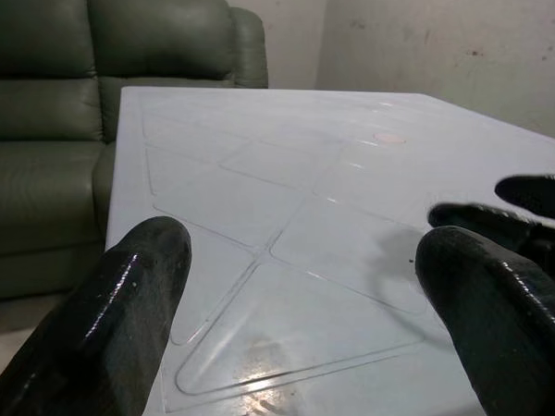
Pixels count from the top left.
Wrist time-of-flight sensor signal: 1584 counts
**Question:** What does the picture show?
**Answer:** Black gripper fingers reach over an empty-looking white table, with a green sofa and a stained wall behind it.

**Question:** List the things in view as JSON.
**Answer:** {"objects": ["white table", "green sofa", "black gripper fingers", "wall"]}

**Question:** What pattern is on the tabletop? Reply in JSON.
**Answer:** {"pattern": "crossing diagonal lines forming diamond-like panels"}

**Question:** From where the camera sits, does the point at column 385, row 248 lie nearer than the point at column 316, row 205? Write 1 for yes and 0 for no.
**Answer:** 1

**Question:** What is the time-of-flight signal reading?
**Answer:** The time-of-flight signal reads 1584 counts.

